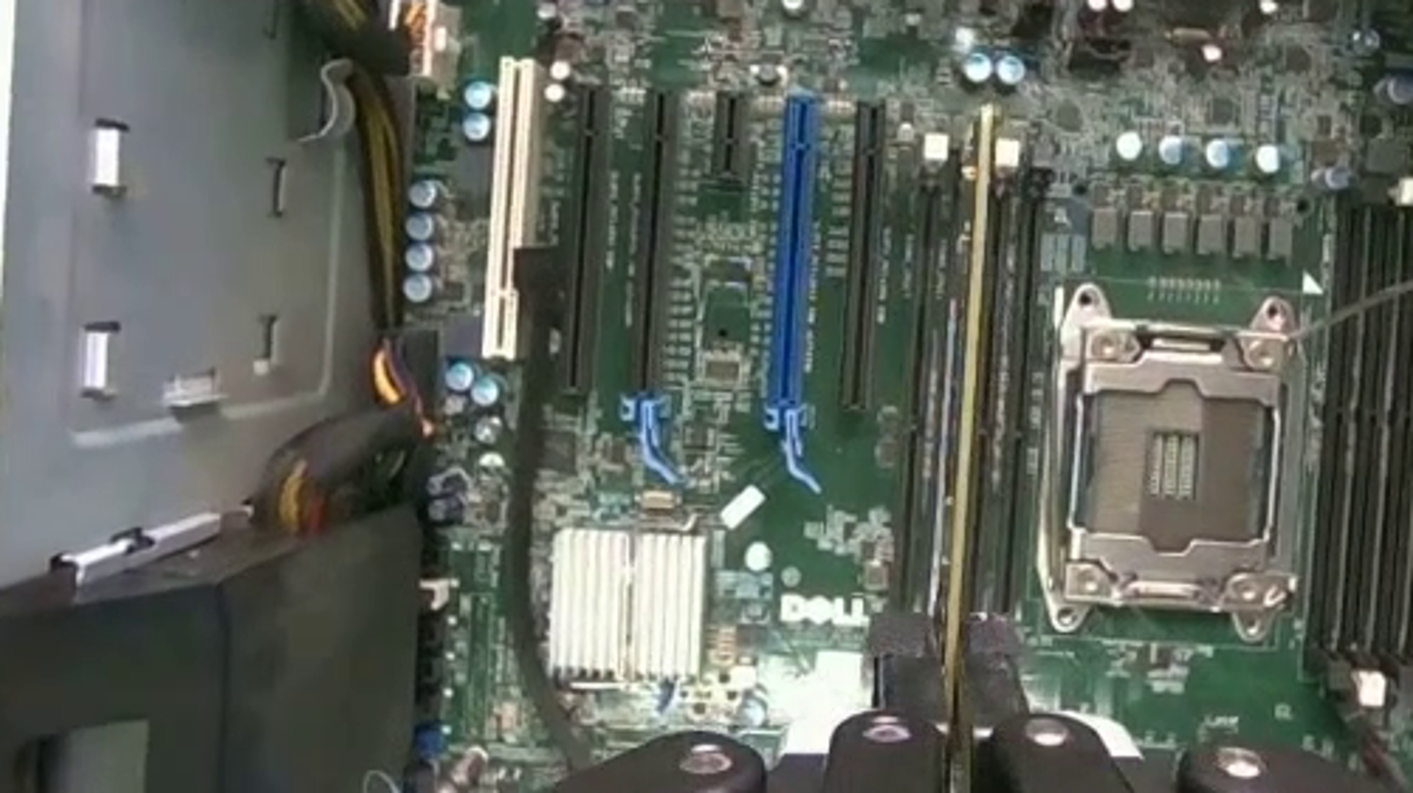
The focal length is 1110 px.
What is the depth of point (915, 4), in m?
0.332
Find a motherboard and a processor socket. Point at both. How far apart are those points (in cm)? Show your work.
Motherboard: at (909, 289), depth ≈ 33.1 cm
Processor socket: at (1166, 424), depth ≈ 33.0 cm
Difference across the image ≈ 8.6 cm
Depth difference = 33.1 - 33.0 = 0.1 cm
Straight-line distance = sqrt(difference across the image^2 + depth difference^2) = sqrt(8.6^2 + 0.1^2) = 8.6 cm
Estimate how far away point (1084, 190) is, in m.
0.331
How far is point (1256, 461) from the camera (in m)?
0.331
